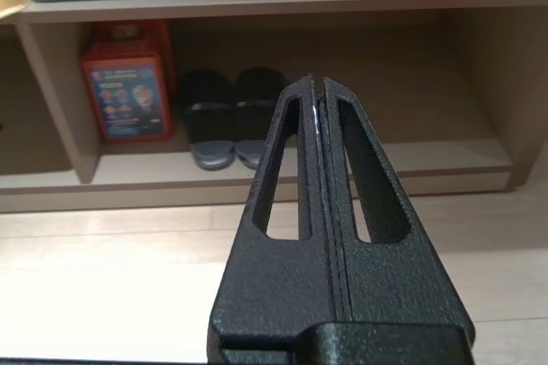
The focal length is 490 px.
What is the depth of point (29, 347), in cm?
72.4
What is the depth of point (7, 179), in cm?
89.0
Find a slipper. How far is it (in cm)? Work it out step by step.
Location: (204, 85)
Opposite edges: (183, 120), (232, 119)
Size in the image = sqrt((232 - 183)^2 + (120 - 119)^2) = 49 px
Real size: about 9.6 cm
Depth = focal length * real size / size in the image = 490 * 9.6 / 49 = 96.0 cm
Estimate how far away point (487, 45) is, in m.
0.980
